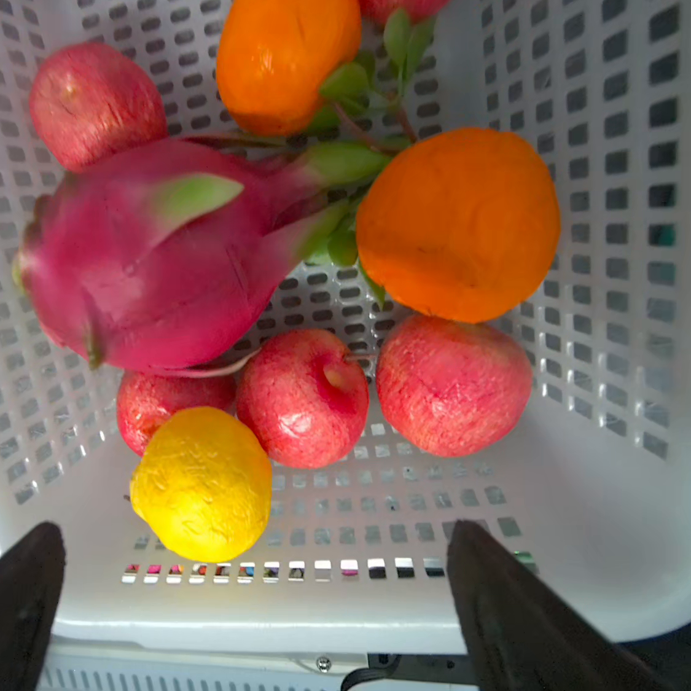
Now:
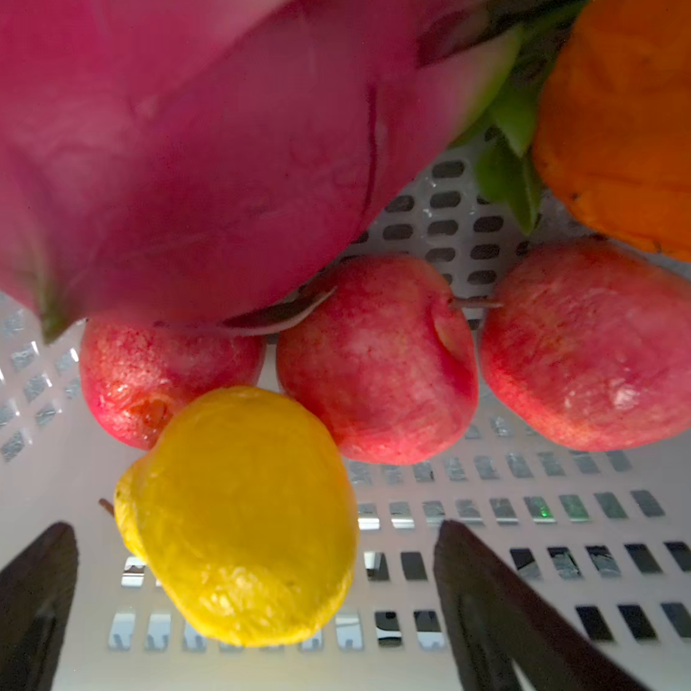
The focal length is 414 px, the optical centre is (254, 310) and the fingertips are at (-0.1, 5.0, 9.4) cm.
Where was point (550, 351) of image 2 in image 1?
[397, 382]
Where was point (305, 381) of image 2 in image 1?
[244, 407]
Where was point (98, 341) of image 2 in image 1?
[125, 386]
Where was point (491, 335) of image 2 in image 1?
[376, 377]
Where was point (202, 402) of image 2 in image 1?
[175, 414]
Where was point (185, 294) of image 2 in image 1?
[156, 347]
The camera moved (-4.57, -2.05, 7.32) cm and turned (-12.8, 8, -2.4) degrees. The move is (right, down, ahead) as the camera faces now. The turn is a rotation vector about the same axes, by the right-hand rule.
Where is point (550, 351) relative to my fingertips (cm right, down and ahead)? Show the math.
Same point in image 1: (397, 382)
Lens distortion: small
Corrected for the turn = (397, 382) rotated by (12.8, -8, 2.4) degrees = (332, 292)
Shift in x = 332 - 550 = -218 px
Pixels from centre = 332 - 254 = 78 px
Depth = (focal length * move right - pixels from centre * move ahead) / shift = (414 * (-4.57) - 78 * 7.32) / (-218) = (-1891.98 - 570.96) / (-218) = -2462.94 / (-218) = 11.3 cm
Right of the camera = (x - centre x) * depth / focal length = (550 - 254) * 11.3 / 414 = 8.1 cm
Down from the camera = (y - centre y) * depth / focal length = (351 - 310) * 11.3 / 414 = 1.1 cm
From the fingertips = (right, down, depth) - fingertips = (8.1, 1.1, 11.3) - (-0.1, 5.0, 9.4) = (8.2, -3.9, 1.9) cm
Between the fingers? no
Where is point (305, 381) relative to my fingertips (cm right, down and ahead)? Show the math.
Same point in image 1: (244, 407)
Lens distortion: small
Corrected for the turn = (244, 407) rotated by (12.8, -8, 2.4) degrees = (184, 312)
Shift in x = 184 - 305 = -121 px
Pixels from centre = 184 - 254 = -70 px
Depth = (focal length * move right - pixels from centre * move ahead) / shift = (414 * (-4.57) - (-70) * 7.32) / (-121) = (-1891.98 - (-512.4)) / (-121) = -1379.58 / (-121) = 11.4 cm
Right of the camera: about 1.4 cm
Down from the camera: about 1.8 cm
From the fingertips = (right, down, depth) - fingertips = (1.4, 1.8, 11.4) - (-0.1, 5.0, 9.4) = (1.5, -3.2, 2.0) cm
Between the fingers? no
